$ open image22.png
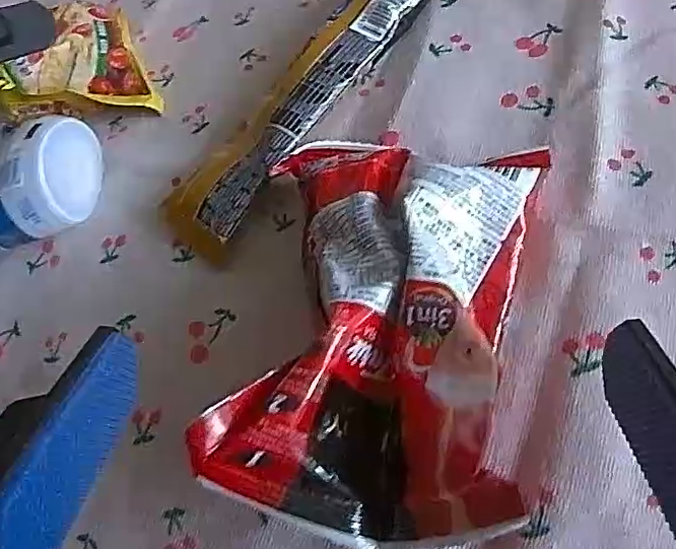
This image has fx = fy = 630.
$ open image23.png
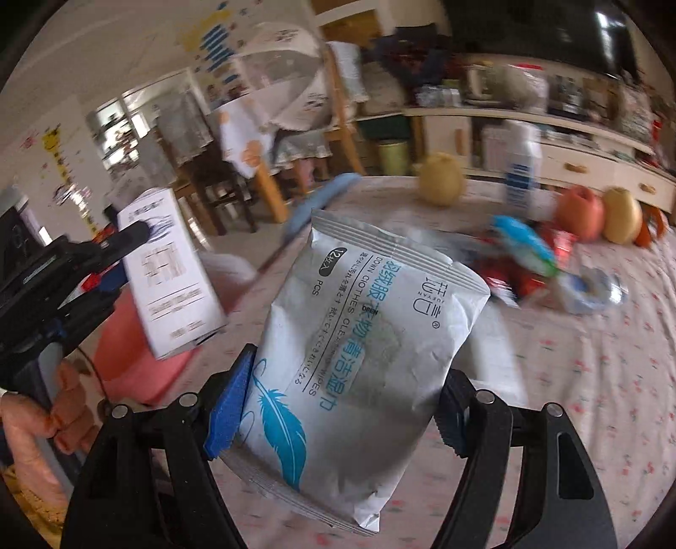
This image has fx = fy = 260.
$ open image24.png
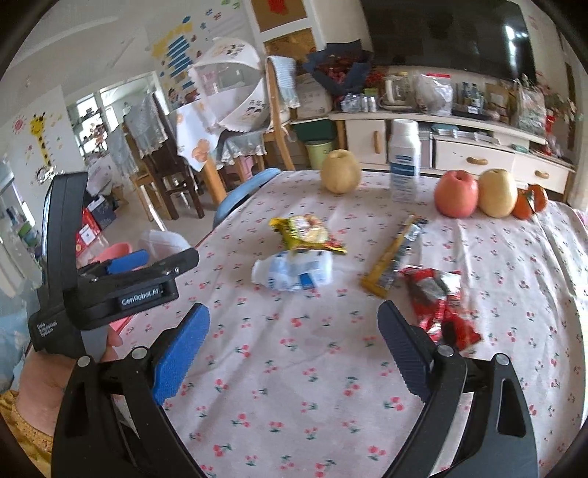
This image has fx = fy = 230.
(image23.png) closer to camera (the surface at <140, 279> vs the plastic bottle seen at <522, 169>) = surface at <140, 279>
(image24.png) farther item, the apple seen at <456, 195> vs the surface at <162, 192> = surface at <162, 192>
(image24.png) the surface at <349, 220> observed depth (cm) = 34.5
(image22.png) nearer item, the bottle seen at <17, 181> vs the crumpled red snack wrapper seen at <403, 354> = crumpled red snack wrapper
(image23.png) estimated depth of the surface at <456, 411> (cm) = 7.1
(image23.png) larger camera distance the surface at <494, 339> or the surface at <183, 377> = surface at <183, 377>
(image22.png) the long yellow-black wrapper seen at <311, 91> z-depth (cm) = 19.8
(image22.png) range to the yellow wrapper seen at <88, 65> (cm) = 22.6
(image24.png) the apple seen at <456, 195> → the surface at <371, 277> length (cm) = 18.5
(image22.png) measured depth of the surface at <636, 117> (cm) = 16.9
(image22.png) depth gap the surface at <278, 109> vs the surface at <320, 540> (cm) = 5.6
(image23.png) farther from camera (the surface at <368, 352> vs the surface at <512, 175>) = surface at <512, 175>
